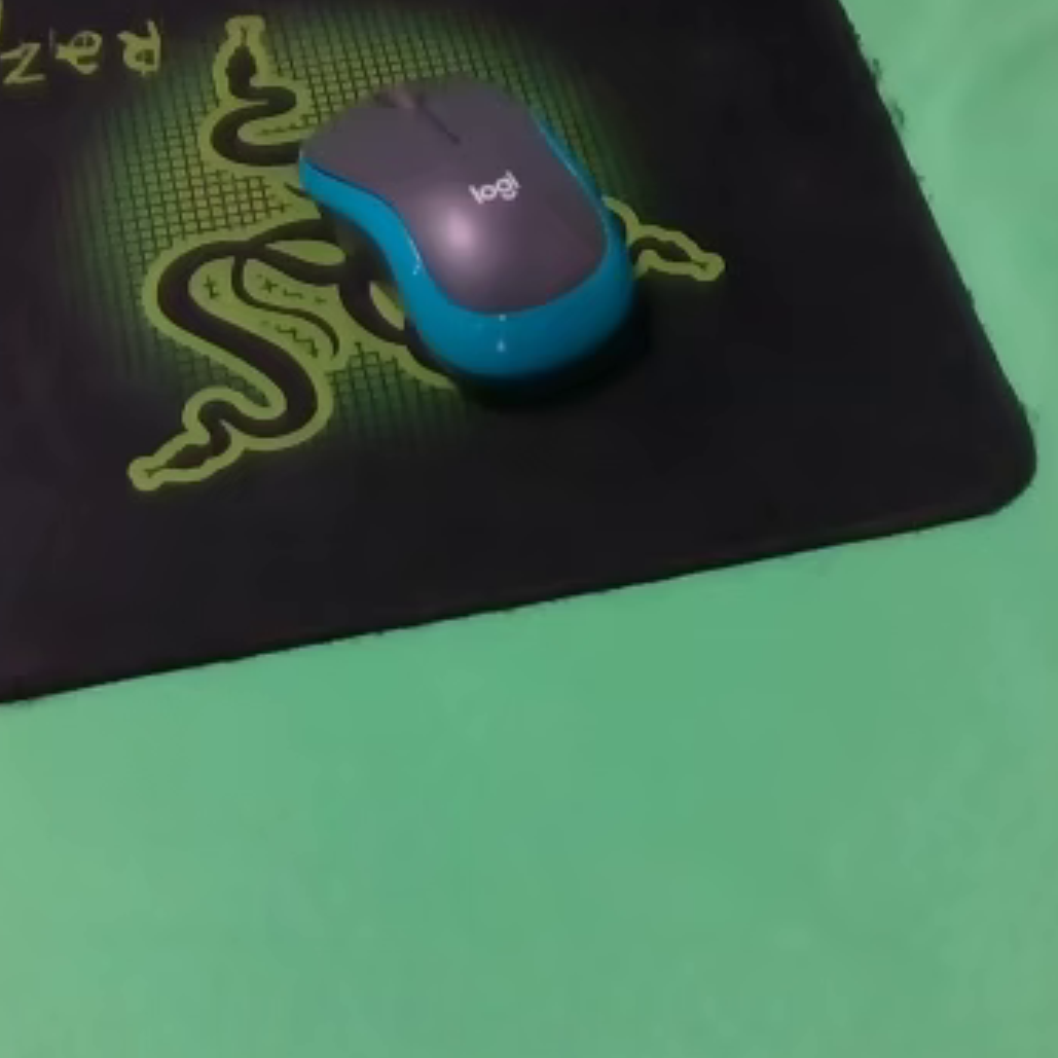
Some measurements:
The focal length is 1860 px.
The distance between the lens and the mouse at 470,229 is 42 cm.
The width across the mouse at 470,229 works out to 5 cm.
